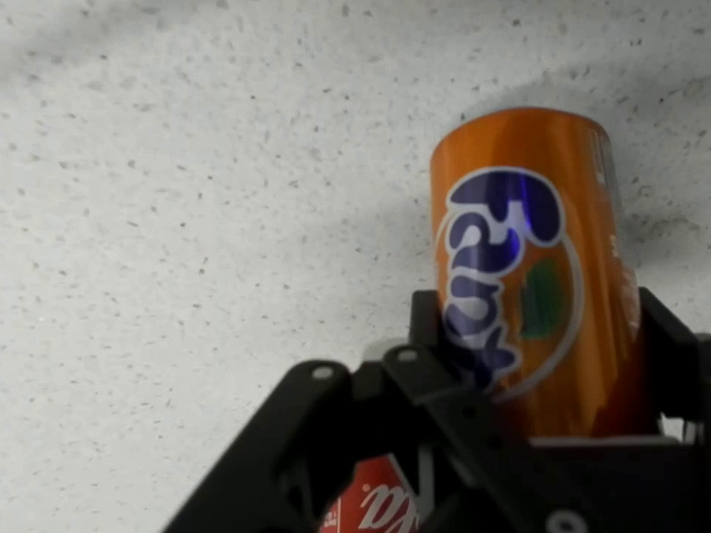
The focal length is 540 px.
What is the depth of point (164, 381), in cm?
25.7
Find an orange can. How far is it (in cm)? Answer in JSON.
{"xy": [536, 287], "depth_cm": 13.2}
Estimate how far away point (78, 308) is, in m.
0.222
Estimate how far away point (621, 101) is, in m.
0.187
